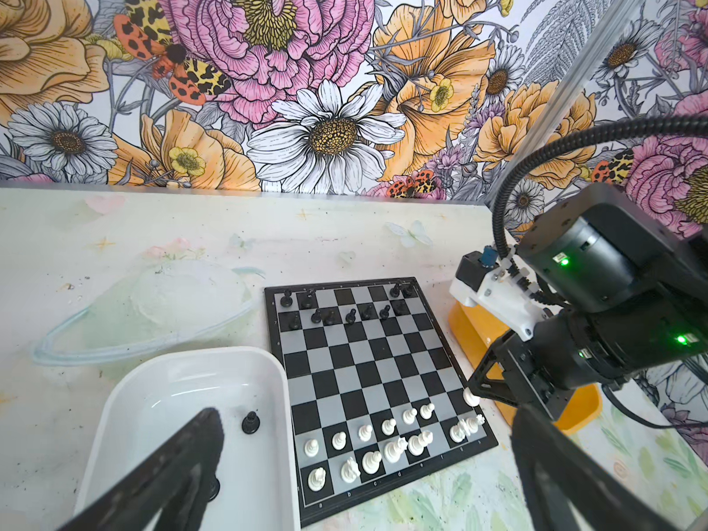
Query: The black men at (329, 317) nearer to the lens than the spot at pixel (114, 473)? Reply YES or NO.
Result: NO.
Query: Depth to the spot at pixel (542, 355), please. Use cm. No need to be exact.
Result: 25 cm.
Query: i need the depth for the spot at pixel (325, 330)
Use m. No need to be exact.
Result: 0.46 m.
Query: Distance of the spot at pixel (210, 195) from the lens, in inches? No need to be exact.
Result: 24 in.
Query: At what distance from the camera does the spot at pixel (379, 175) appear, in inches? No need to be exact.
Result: 29 in.
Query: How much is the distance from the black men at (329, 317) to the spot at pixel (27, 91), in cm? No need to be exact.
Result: 54 cm.
